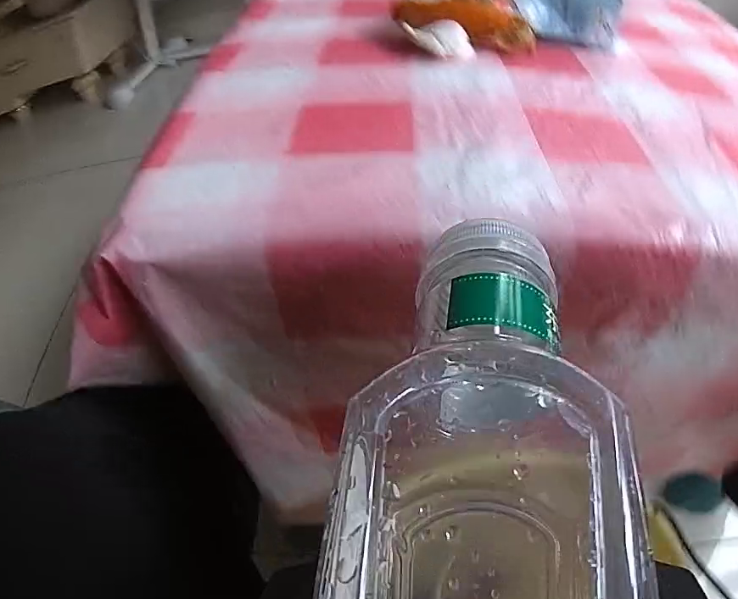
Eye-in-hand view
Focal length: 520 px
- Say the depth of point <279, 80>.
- 0.286 m.
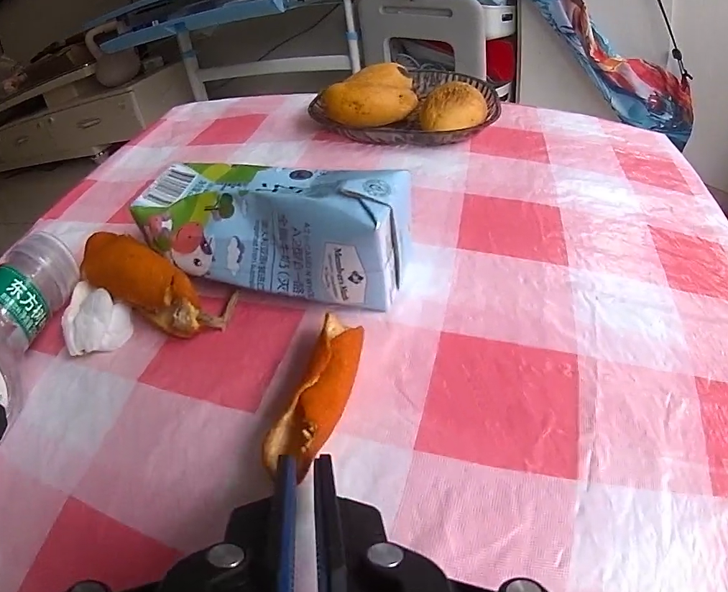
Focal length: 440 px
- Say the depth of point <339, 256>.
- 0.163 m.
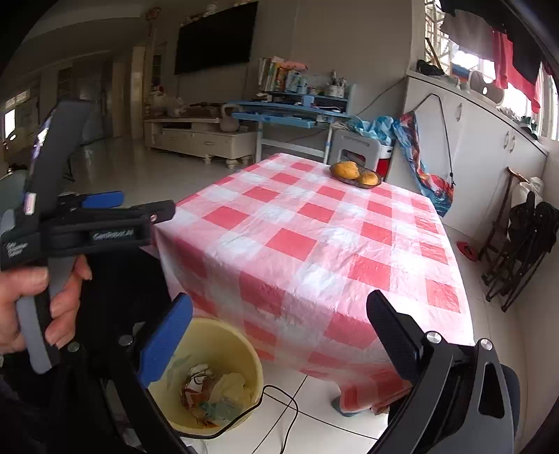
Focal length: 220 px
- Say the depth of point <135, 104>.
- 2.705 m.
